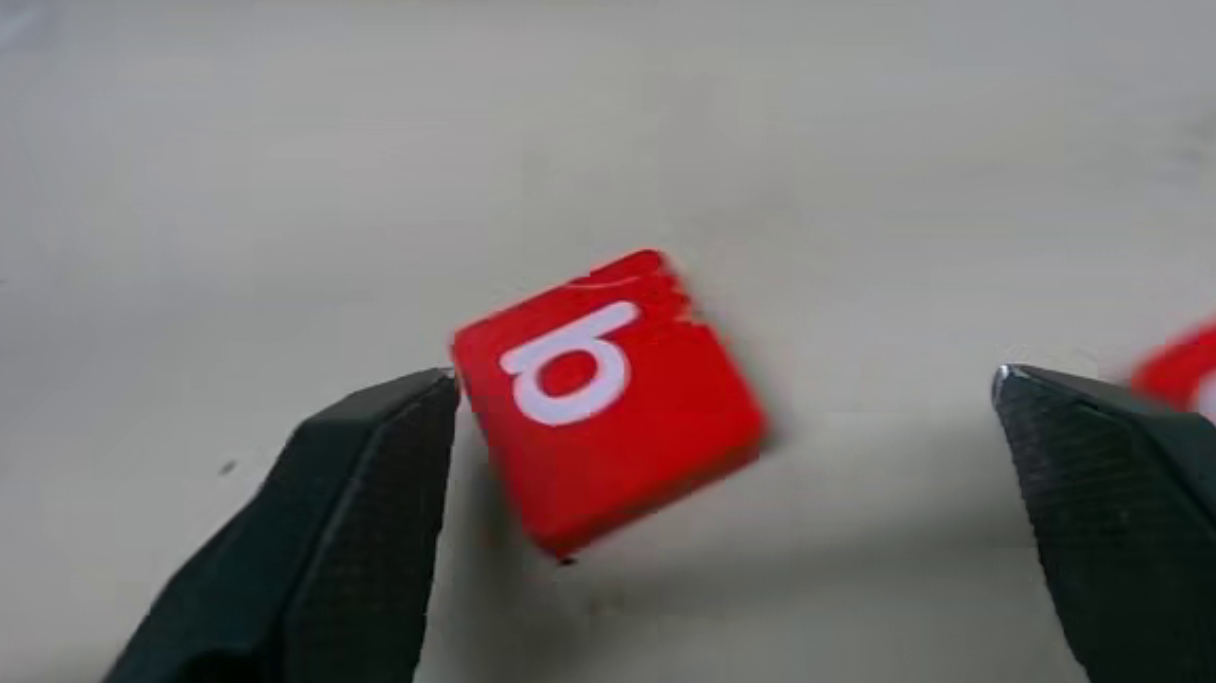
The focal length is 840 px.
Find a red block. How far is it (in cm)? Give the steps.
Position in the image: (612, 404)
Edges: (492, 452), (718, 340)
Size in the image = sqrt((718 - 492)^2 + (452 - 340)^2) = 252 px
Actual size ≈ 3.2 cm
Depth = focal length * actual size / size in the image = 840 * 3.2 / 252 = 10.7 cm
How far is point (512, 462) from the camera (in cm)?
10.4
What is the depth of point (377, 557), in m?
0.07
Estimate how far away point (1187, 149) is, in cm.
12.7
